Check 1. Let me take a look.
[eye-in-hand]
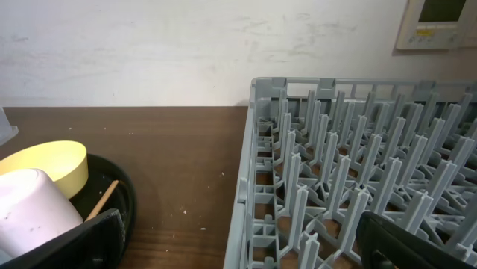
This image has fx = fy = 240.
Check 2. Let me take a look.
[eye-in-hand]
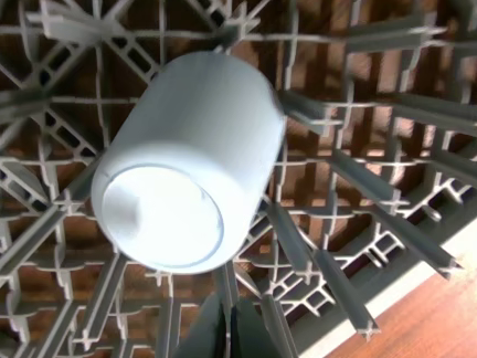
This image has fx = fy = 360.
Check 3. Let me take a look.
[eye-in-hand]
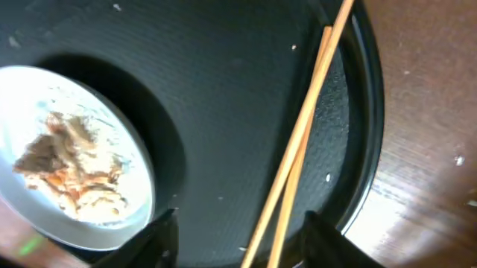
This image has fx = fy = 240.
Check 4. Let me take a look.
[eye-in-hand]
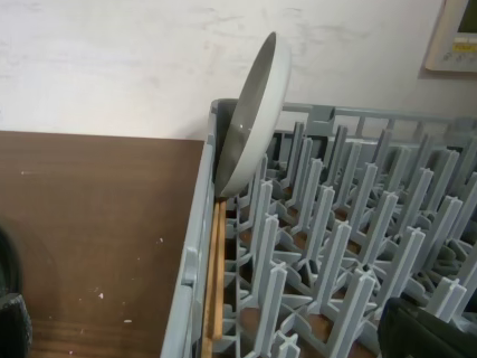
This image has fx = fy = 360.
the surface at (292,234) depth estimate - 39.8 centimeters
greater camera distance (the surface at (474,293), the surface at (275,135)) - the surface at (275,135)
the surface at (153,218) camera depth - 42.0 centimeters
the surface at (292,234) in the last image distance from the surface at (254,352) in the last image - 16.3 centimeters
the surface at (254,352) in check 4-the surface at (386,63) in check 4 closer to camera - the surface at (254,352) in check 4
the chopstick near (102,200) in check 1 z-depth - 33.3 centimeters
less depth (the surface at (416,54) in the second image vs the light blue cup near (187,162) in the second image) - the light blue cup near (187,162) in the second image
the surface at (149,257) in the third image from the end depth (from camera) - 13.2 centimeters
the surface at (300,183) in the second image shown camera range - 26.3 centimeters
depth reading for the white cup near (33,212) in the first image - 23.7 centimeters
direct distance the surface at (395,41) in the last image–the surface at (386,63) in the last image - 3.3 centimeters
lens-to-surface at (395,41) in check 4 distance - 56.8 centimeters
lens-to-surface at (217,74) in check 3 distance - 17.6 centimeters
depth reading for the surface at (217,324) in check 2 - 7.5 centimeters
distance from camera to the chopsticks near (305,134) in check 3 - 17.4 centimeters
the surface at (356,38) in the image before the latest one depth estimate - 13.7 centimeters
